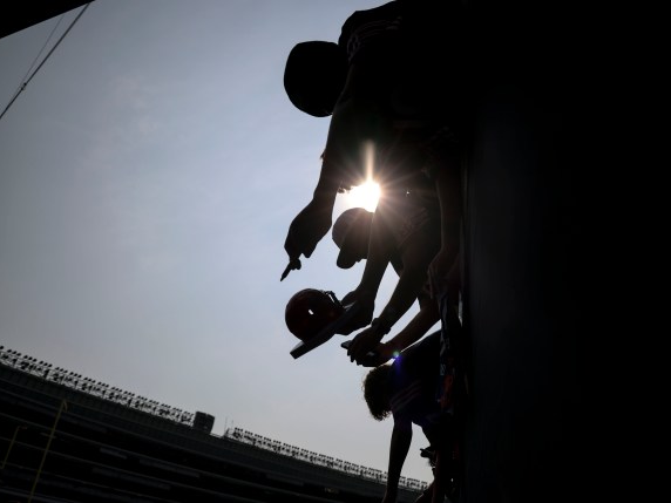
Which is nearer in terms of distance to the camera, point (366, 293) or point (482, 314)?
point (482, 314)

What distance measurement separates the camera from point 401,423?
9.02 feet

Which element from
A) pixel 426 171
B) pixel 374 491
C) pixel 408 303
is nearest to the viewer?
pixel 426 171

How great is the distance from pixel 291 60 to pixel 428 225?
1196 millimetres

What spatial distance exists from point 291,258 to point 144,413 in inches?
1596

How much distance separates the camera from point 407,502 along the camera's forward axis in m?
41.6

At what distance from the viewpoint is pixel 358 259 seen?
10.5ft

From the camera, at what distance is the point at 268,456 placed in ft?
131

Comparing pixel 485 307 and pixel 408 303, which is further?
pixel 408 303

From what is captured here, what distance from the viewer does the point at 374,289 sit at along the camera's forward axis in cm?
243

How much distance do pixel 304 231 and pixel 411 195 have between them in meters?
0.75

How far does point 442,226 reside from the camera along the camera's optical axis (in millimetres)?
1650

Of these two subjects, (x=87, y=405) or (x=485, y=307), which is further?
(x=87, y=405)

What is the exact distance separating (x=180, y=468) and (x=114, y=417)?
21.3 ft

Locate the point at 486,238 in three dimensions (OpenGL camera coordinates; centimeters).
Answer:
(28, 2, -78)

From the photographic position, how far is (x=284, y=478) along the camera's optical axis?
37957 millimetres

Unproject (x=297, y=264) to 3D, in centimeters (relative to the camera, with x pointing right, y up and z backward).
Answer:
(-18, -6, -205)

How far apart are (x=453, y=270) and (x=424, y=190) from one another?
62 cm

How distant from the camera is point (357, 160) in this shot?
1.69 metres

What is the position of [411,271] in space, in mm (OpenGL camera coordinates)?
(402, -106, -2257)

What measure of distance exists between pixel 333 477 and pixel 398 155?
4534cm

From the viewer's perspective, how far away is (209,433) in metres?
38.8

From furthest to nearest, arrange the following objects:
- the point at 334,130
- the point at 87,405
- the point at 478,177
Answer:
the point at 87,405 > the point at 334,130 > the point at 478,177
